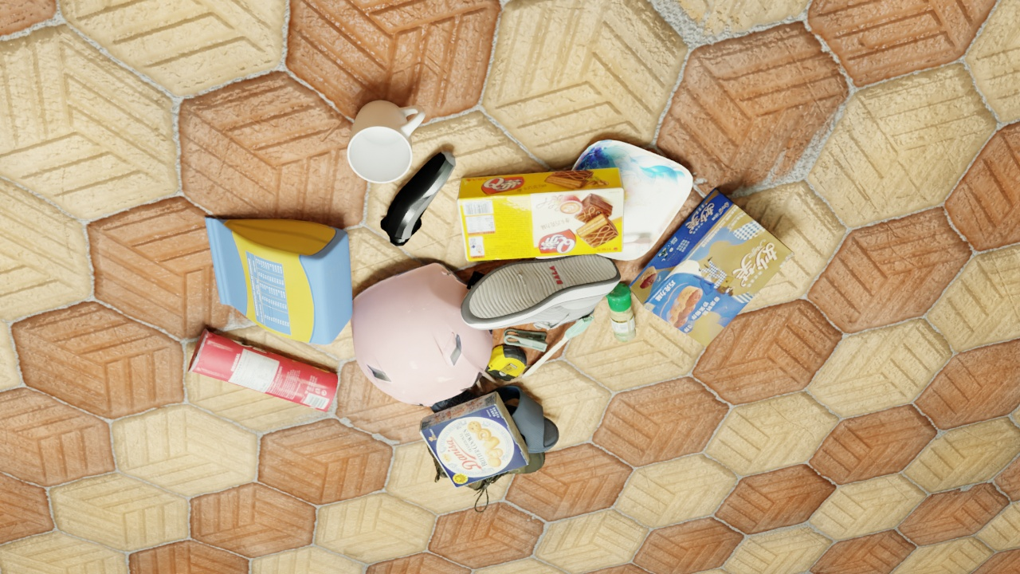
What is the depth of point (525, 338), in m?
1.245
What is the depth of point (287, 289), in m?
1.019
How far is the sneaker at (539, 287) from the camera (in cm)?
114.7
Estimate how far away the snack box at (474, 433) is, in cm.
126.3
